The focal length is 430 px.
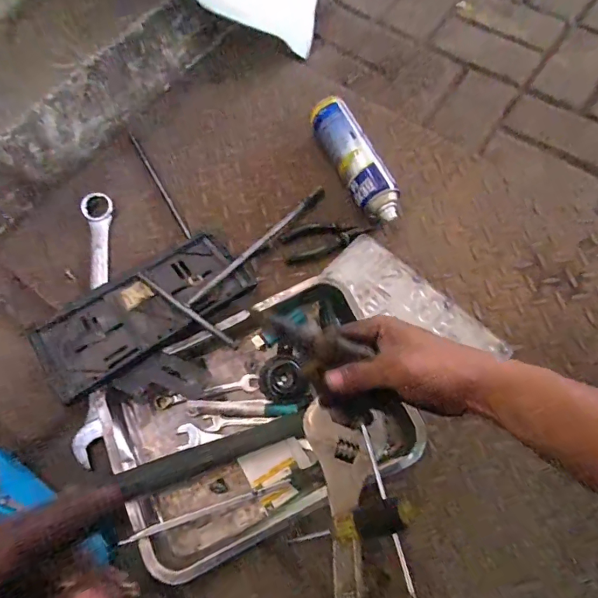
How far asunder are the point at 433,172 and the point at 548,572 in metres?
0.578

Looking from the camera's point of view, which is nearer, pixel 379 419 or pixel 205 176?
pixel 379 419

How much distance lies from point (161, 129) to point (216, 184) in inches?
6.03

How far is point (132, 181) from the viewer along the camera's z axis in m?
0.697

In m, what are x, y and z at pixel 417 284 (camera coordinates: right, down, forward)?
(0.175, -0.021, 0.631)

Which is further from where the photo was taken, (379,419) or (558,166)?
(558,166)

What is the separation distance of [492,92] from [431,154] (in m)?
0.194

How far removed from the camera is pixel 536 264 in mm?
644

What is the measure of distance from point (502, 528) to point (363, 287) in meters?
0.350

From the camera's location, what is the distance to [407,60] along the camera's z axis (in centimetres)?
84.0

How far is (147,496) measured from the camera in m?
0.524

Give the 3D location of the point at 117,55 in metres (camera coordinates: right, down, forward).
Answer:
(-0.284, -0.380, 0.667)

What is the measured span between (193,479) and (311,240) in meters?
0.371

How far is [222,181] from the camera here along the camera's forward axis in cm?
70.5

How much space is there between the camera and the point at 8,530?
0.104 m

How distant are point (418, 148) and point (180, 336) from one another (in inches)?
20.18

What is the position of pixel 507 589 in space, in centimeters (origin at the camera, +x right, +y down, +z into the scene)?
(24.3, 33.8, 49.8)

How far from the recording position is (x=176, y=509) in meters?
0.527

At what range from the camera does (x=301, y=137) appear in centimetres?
77.4

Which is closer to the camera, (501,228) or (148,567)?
(148,567)

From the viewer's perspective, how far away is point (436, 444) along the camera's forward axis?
1.760 ft

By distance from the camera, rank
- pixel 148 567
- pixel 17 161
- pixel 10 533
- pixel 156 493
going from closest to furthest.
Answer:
pixel 10 533 → pixel 148 567 → pixel 156 493 → pixel 17 161

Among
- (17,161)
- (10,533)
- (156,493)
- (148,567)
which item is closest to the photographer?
(10,533)
